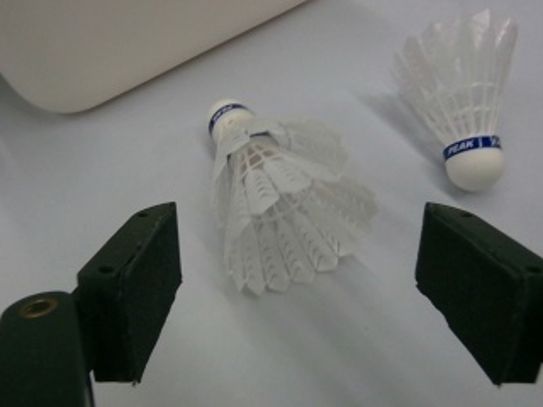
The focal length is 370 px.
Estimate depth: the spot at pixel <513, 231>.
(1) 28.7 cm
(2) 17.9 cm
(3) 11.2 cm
2
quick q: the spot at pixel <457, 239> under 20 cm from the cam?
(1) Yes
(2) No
1
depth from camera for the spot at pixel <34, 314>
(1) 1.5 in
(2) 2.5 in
2
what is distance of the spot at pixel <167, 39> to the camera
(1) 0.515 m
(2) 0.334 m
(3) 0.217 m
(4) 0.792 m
3
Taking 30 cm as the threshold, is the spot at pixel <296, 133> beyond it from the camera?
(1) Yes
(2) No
2
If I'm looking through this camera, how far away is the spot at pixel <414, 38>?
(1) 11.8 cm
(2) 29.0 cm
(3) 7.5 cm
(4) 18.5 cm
4
